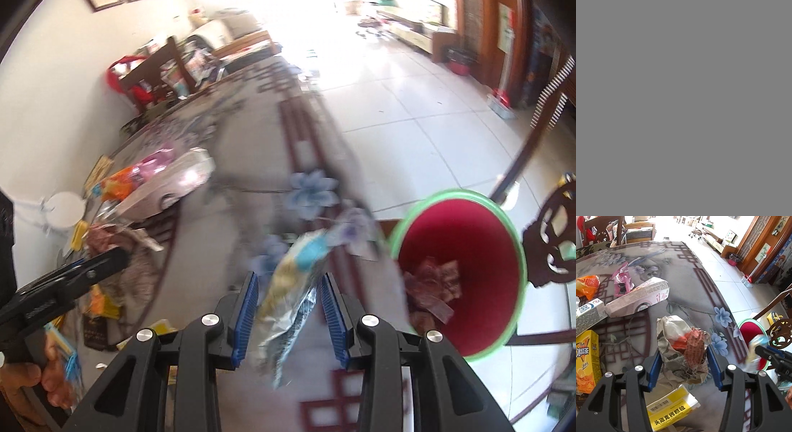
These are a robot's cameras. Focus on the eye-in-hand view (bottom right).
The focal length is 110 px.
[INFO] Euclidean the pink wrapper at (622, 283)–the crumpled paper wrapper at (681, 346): 7.5 inches.
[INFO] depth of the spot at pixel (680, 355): 3.6 inches.
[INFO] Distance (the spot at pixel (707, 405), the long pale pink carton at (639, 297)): 10.6 inches.
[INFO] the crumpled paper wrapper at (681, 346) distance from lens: 3.7 inches.
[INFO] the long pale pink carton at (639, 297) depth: 7.9 inches.
